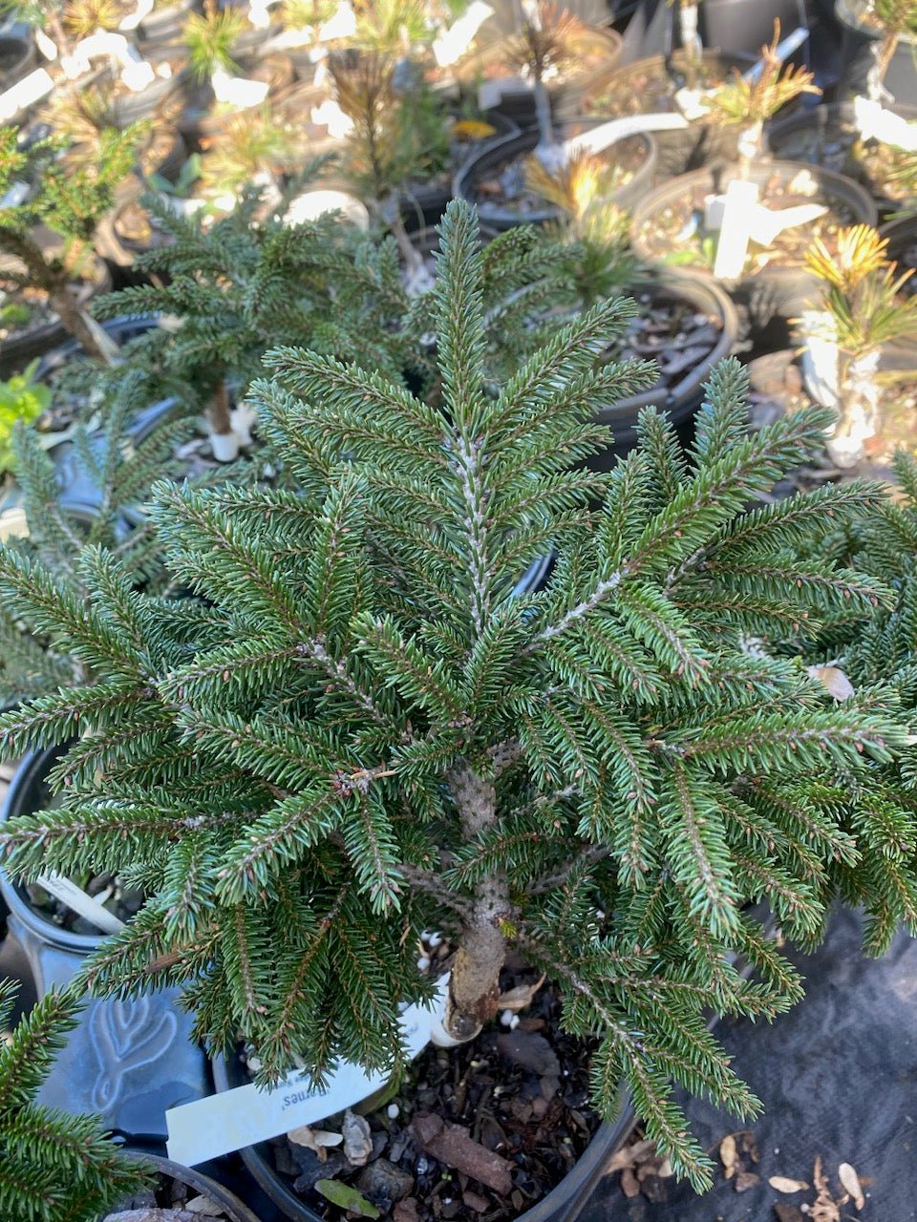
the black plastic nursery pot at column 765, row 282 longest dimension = 0.158 m.
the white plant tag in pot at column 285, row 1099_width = 0.016 m.
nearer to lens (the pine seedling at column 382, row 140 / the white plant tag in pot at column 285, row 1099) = The white plant tag in pot.
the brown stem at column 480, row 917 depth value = 0.358 m.
